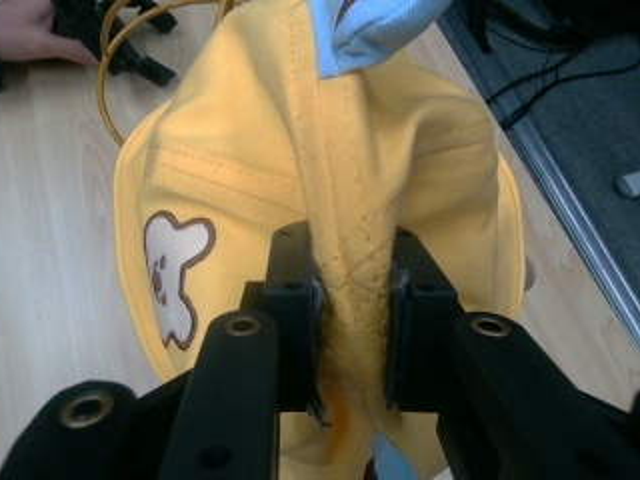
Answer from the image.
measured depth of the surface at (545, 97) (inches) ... 57.2
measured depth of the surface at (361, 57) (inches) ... 3.3
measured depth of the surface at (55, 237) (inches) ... 15.9
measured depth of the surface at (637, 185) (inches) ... 52.4
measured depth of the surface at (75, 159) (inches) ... 17.2
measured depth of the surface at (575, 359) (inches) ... 17.6
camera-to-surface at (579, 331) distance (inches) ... 18.1
